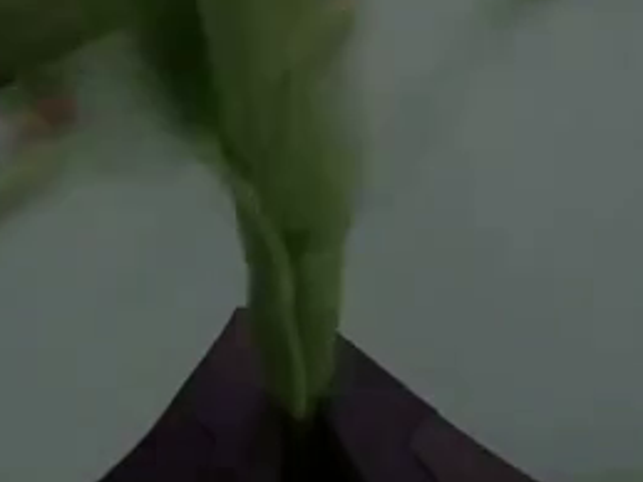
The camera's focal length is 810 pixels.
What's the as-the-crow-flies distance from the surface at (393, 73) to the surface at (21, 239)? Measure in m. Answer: Going straight from the surface at (393, 73) to the surface at (21, 239) covers 0.273 metres.
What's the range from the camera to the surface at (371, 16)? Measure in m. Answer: The surface at (371, 16) lies at roughly 0.579 metres from the camera.
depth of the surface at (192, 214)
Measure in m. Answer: Seen from the camera, the surface at (192, 214) lies at a depth of 0.511 metres.
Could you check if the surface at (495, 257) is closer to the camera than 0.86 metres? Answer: yep
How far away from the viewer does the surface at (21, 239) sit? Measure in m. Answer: By my estimate, the surface at (21, 239) is 0.513 metres from the camera.
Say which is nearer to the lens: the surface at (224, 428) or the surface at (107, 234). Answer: Between the surface at (224, 428) and the surface at (107, 234), the one more in the foreground is the surface at (224, 428).
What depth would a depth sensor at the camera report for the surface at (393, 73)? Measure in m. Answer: In this image, the depth of the surface at (393, 73) is roughly 0.552 metres.
